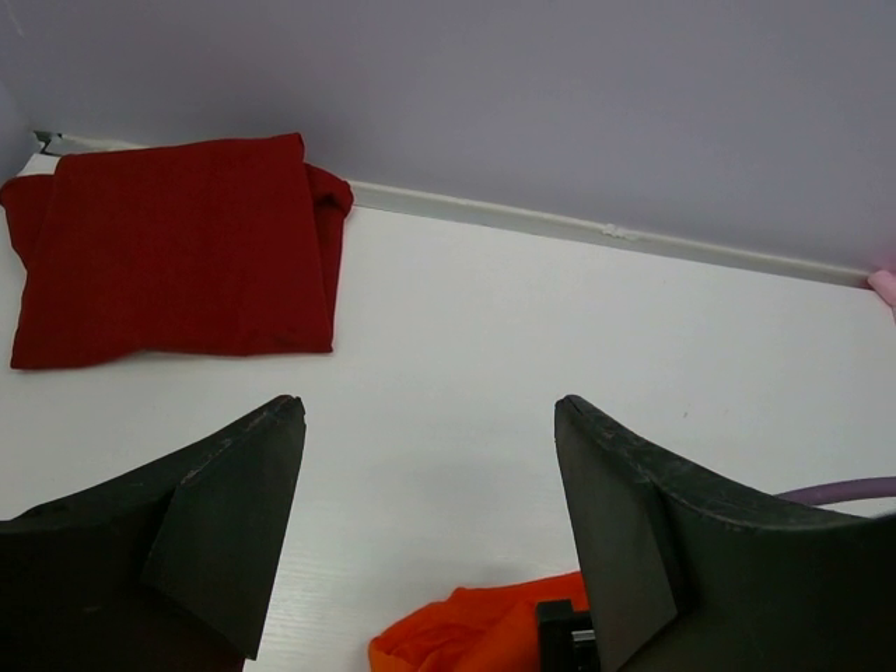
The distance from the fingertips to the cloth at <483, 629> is 287 mm.
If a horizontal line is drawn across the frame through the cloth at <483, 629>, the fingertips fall above it.
